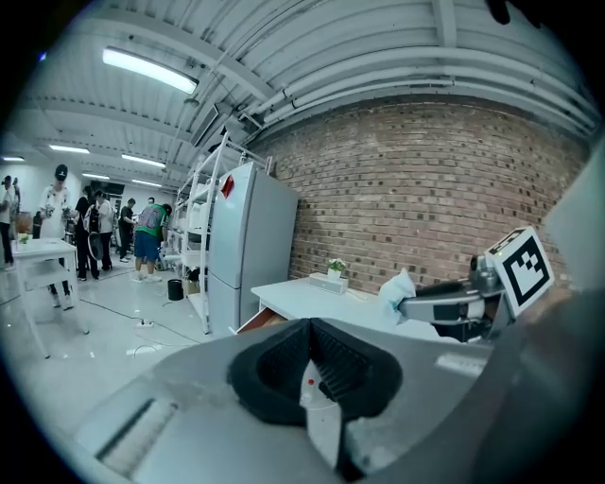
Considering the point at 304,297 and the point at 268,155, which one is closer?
the point at 304,297

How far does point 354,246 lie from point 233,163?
1564 millimetres

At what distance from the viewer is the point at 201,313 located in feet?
3.663

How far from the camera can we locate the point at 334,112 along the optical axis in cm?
116.3

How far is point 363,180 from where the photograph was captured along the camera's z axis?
1.003m

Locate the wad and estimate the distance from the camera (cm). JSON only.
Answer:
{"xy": [397, 293], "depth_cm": 16.6}

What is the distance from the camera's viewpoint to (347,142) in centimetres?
108.0

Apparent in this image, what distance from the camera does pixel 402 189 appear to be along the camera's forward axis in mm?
845

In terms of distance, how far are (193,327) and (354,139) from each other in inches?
93.97

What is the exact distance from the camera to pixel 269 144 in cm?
169.5

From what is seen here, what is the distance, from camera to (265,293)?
74.4 centimetres

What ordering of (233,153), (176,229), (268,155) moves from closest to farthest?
(233,153), (268,155), (176,229)

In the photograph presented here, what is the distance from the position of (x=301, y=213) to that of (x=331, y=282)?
2.376ft

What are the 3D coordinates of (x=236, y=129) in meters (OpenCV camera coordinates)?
(-1.004, -1.687, 1.616)

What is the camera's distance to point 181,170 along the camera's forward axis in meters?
3.343

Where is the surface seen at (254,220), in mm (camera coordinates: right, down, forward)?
(-345, -164, 923)

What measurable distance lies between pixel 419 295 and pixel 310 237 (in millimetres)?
1102

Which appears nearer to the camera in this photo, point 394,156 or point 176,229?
point 394,156
